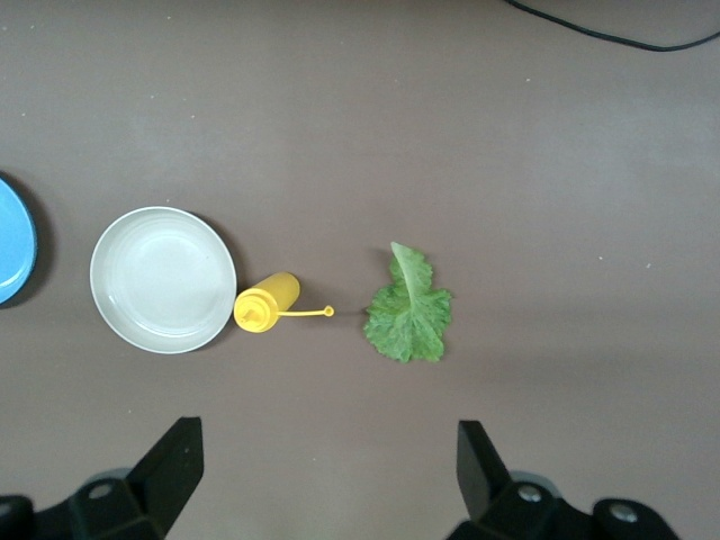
Project the fingertip-to-yellow bottle @ 266,303 vector onto the approach axis: how long is it?
a. 530 mm
b. 285 mm
c. 988 mm
Answer:
b.
Gripper pointing at the lettuce leaf @ 408,312 with under 34 mm of offset from its axis?
a. Yes
b. No
Answer:
b.
How far past the fingertips, in the pointing direction, is the lettuce leaf @ 408,312?
a. 859 mm
b. 1244 mm
c. 409 mm
d. 592 mm
Answer:
c.
If I wanted my jaws lined up with the yellow bottle @ 266,303, how far would I slide sideways?
a. right: 86 mm
b. left: 86 mm
Answer:
b.
